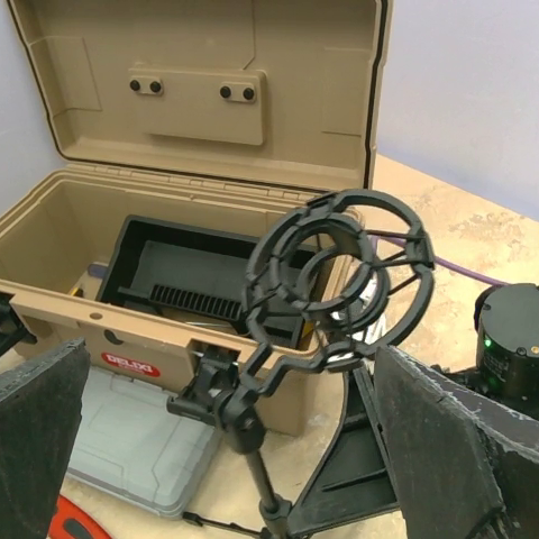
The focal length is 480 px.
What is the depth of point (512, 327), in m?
0.282
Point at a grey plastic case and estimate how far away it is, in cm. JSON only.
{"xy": [143, 451], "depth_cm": 49.9}
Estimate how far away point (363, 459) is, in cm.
33.1
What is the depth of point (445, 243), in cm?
78.0
